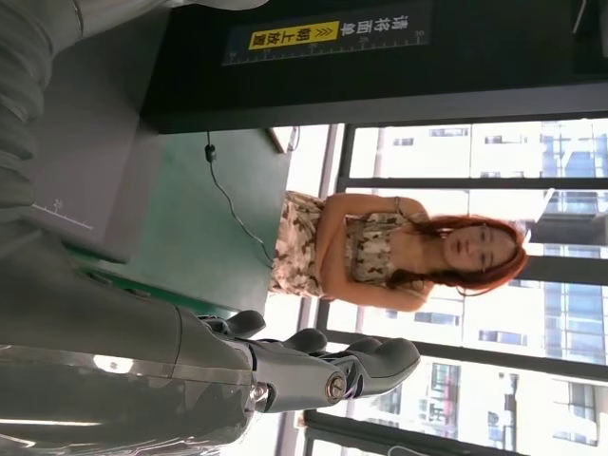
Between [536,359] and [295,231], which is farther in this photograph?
[536,359]

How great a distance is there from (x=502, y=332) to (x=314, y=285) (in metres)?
2.03

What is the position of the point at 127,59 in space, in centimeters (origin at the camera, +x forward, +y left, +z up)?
(40.7, 17.4, 16.7)

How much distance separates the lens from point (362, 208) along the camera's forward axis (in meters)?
1.24

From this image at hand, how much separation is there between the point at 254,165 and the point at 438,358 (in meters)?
2.54

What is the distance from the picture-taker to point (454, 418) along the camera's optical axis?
264.5 cm

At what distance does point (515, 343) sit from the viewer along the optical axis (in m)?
2.65

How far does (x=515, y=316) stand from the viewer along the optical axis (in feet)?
8.88

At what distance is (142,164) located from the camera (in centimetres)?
43.6

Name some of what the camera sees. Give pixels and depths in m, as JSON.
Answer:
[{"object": "person", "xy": [382, 251], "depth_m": 1.195}]

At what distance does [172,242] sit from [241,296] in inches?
8.26

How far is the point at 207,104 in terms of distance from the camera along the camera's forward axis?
1.301 ft

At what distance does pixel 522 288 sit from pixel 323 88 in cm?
285.9

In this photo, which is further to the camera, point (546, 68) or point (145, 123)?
point (145, 123)

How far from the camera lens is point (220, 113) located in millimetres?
392

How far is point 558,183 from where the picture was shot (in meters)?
2.85

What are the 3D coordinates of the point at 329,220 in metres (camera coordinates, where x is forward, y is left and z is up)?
(1.246, -0.077, 0.021)
